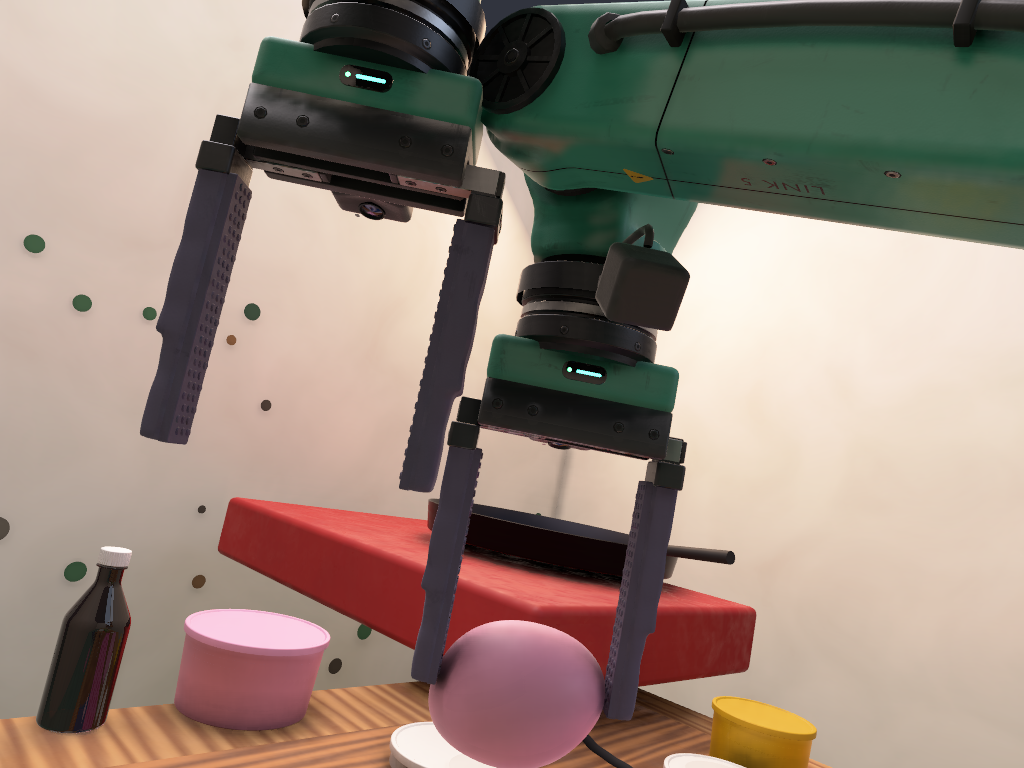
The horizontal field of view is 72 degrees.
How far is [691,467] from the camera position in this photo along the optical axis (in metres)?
2.37

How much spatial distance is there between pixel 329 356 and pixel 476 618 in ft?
3.74

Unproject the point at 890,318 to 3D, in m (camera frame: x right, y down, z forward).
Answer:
(1.098, -0.190, 2.047)

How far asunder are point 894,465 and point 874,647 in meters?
0.49

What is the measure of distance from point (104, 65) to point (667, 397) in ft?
5.62

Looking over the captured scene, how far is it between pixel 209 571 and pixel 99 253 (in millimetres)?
796

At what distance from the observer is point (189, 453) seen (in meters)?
1.71

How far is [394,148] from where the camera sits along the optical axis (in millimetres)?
249

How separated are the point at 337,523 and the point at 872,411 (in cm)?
151.7

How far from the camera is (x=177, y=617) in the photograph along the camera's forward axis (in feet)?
5.60

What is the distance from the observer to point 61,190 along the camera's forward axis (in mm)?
1492

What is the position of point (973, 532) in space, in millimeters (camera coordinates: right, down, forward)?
(1173, 377, 1793)

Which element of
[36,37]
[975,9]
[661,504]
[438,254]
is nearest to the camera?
[975,9]

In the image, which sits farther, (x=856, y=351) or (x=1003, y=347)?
(x=856, y=351)

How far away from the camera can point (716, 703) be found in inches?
41.73

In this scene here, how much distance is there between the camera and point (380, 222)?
2073mm

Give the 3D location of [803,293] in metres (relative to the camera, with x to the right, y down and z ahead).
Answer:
(0.926, -0.287, 2.241)

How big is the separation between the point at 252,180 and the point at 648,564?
5.757ft

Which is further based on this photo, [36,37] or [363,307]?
[363,307]

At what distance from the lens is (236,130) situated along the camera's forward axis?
0.26m

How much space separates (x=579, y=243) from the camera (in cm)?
29.8

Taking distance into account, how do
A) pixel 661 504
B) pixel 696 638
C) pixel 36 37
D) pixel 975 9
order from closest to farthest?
pixel 975 9 → pixel 661 504 → pixel 696 638 → pixel 36 37

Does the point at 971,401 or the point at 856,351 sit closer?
the point at 971,401
